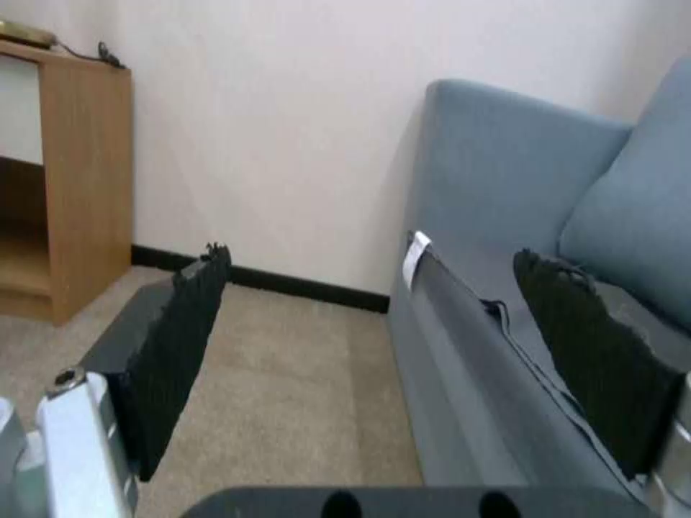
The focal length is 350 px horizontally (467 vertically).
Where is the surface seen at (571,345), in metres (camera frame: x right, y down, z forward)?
(0.061, 0.017, 0.094)

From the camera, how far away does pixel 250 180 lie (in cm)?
106.5

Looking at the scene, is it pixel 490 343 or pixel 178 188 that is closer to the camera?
pixel 490 343

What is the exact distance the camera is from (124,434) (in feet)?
0.239

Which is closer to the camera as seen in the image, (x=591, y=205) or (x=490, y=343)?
(x=490, y=343)

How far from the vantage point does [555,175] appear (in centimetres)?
92.3

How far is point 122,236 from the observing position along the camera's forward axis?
1.005m

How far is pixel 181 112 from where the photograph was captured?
1013mm

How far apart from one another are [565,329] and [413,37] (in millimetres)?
1041

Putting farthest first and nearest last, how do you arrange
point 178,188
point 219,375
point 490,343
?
point 178,188
point 219,375
point 490,343

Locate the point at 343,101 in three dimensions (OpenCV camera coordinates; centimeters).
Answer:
(-0.8, -35.0, 103.1)

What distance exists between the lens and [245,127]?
103.2 cm

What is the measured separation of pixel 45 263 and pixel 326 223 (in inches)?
28.53

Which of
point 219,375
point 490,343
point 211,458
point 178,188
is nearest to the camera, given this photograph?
point 490,343

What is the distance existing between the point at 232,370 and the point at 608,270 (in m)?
0.854

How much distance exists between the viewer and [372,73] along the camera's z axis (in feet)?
3.346

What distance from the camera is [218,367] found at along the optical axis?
79.6 cm

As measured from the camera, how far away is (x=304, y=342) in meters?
0.951

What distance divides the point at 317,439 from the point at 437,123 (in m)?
0.660

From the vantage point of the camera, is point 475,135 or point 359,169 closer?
point 475,135

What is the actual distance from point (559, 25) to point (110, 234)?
1.343 meters

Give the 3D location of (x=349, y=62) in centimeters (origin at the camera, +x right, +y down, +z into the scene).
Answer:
(0.9, -42.7, 101.0)

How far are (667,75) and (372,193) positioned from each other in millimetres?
757
